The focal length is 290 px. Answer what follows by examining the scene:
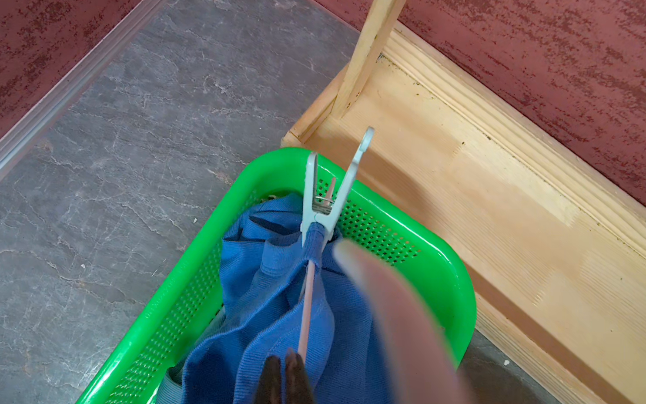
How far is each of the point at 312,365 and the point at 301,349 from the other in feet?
0.319

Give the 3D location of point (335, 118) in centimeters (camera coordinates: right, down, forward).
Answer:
(1.4, -11.2, 42.7)

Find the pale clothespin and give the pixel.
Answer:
(321,210)

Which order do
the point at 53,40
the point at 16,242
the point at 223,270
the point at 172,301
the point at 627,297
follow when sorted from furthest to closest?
the point at 627,297, the point at 53,40, the point at 16,242, the point at 223,270, the point at 172,301

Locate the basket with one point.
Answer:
(266,162)

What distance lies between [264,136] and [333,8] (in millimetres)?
249

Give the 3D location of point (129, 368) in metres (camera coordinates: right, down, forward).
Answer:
(-0.174, 0.140, 0.241)

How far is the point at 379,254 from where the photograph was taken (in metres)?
0.374

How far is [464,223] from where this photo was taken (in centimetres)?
43.0

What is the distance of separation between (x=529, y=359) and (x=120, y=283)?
489 mm

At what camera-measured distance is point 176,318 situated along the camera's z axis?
27.3 cm

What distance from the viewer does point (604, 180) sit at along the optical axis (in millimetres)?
426

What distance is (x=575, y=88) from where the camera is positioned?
401 mm

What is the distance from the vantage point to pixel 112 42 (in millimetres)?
425

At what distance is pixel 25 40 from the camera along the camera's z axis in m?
0.344

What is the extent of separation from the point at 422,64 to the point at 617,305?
395mm

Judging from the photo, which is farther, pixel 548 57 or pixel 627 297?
pixel 627 297

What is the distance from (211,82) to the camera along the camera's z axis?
1.349 feet

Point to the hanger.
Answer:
(306,305)

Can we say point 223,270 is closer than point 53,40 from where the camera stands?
Yes
